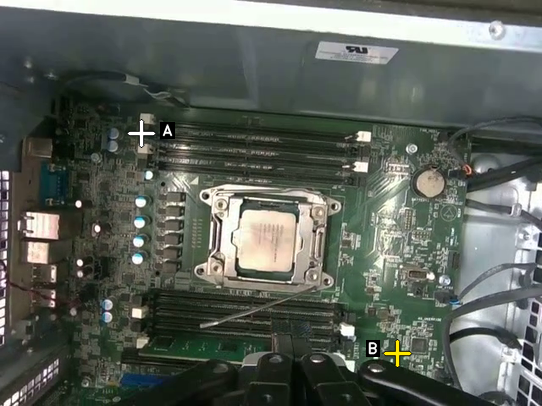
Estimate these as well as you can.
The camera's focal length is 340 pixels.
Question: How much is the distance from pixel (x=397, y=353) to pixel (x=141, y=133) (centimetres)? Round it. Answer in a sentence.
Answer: I'd say 25cm.

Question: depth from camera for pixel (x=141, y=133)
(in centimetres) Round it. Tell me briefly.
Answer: Close to 23cm.

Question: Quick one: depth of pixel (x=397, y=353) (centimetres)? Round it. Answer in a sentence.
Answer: I'd estimate 26cm.

